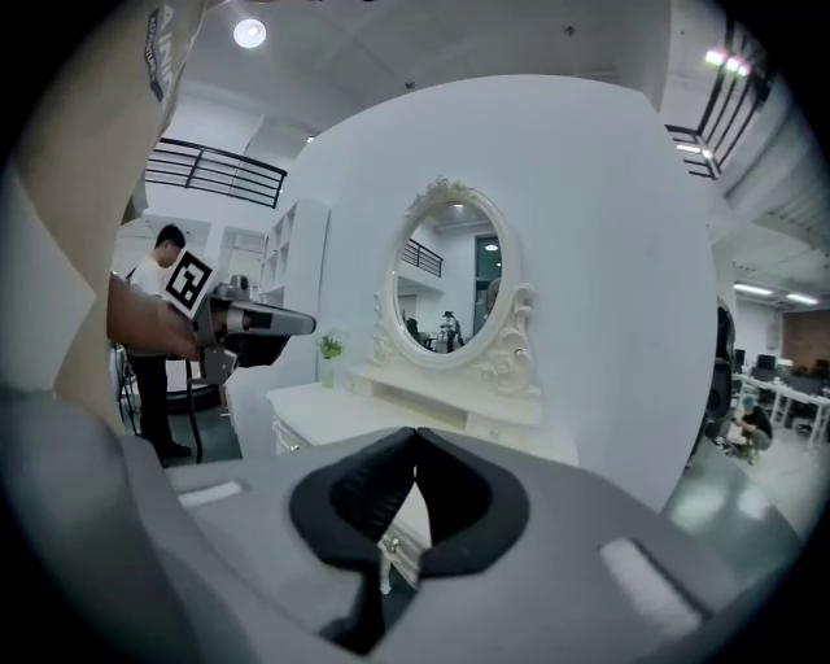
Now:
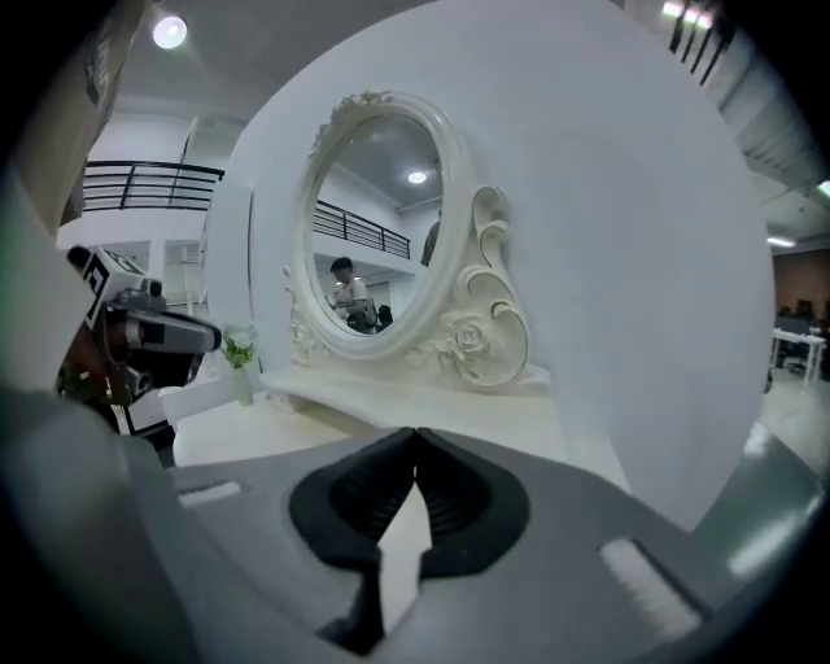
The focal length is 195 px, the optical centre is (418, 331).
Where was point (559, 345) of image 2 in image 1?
[548, 376]
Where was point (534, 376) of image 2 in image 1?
[532, 390]
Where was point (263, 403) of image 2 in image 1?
[342, 387]
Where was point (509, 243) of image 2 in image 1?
[530, 318]
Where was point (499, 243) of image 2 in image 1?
[525, 317]
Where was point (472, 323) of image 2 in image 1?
[504, 358]
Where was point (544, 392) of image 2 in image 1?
[536, 400]
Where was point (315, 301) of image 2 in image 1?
[398, 323]
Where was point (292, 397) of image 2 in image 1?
[376, 385]
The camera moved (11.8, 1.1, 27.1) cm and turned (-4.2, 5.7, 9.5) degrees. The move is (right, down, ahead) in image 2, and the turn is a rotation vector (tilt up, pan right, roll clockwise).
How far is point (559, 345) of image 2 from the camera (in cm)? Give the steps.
Match in image 1: (548, 376)
Lens distortion: too large to triangulate
Depth by eye ≈ 26.2 cm
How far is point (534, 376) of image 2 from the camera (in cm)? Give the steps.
Match in image 1: (532, 390)
Lens distortion: too large to triangulate
Depth by eye ≈ 26.9 cm
